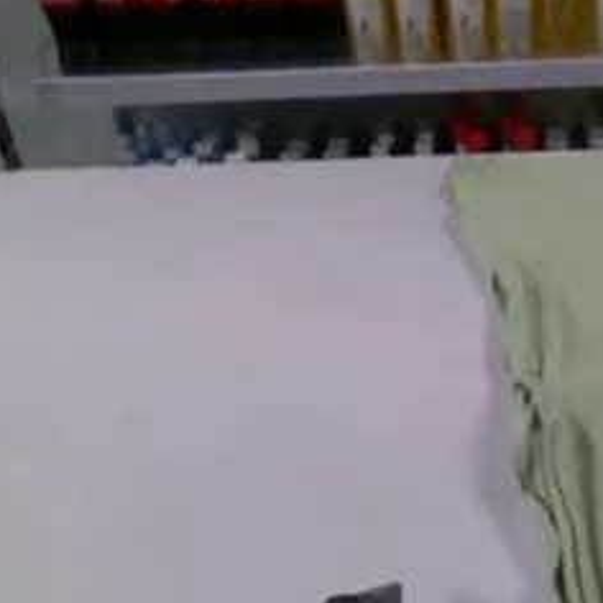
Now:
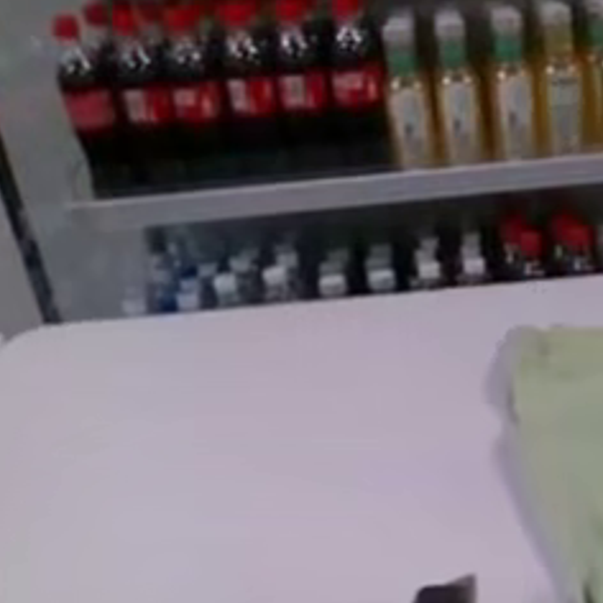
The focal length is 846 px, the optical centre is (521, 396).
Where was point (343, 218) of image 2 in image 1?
[303, 109]
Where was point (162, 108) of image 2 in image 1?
out of view
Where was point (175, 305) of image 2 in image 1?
hidden
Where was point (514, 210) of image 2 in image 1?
[468, 112]
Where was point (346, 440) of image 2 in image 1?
[247, 265]
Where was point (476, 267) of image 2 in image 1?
hidden
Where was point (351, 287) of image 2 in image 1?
hidden
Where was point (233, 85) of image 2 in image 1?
out of view
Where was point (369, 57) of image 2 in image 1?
out of view
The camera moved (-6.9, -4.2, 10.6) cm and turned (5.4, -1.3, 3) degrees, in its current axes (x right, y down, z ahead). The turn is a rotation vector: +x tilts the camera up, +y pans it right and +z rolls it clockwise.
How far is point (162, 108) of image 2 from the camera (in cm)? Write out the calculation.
Match in image 1: out of view, so can't triangulate
Estimated depth ≈ 114.0 cm
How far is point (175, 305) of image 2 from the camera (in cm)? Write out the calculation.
Match in image 1: hidden, so can't triangulate
Estimated depth ≈ 126.8 cm
